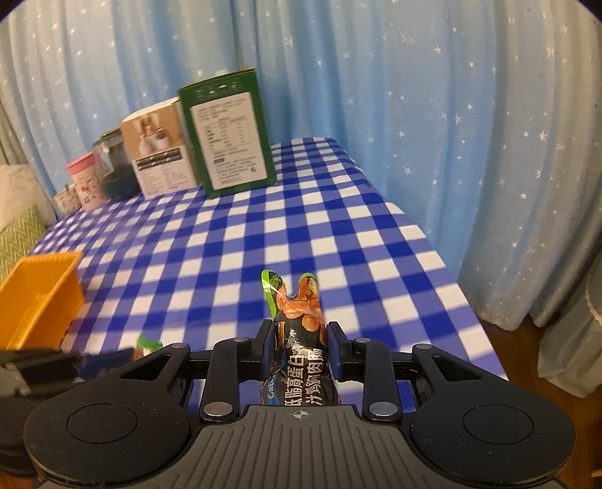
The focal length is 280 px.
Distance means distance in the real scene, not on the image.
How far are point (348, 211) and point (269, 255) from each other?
127 mm

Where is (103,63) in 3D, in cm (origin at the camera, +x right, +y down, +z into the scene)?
(-64.3, -64.9, 57.7)

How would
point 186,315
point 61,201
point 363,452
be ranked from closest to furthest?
point 363,452 → point 186,315 → point 61,201

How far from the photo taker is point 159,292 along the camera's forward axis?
12.32 inches

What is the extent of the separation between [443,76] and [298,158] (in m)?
0.447

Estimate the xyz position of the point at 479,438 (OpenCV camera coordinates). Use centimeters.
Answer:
(3.8, 3.7, 4.1)

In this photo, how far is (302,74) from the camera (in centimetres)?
58.2

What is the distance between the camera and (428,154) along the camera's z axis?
69.2 cm

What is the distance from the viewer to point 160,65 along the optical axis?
0.616 m

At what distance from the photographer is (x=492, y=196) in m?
0.727

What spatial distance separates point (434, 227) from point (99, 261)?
902 mm

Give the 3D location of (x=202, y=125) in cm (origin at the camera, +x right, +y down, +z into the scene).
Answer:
(-15.4, -21.5, 39.1)

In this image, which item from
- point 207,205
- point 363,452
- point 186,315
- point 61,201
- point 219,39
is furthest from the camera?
point 61,201

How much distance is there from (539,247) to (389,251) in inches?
31.88

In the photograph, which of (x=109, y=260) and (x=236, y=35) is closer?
(x=109, y=260)

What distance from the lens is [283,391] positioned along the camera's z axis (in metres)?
0.112

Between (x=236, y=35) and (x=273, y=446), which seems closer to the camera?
(x=273, y=446)

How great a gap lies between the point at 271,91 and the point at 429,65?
0.417 metres

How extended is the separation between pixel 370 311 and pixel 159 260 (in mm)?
286

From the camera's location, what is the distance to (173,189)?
538 millimetres

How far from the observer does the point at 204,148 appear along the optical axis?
417mm

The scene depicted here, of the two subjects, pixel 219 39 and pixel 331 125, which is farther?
pixel 331 125

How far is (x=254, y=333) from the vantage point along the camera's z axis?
254 millimetres
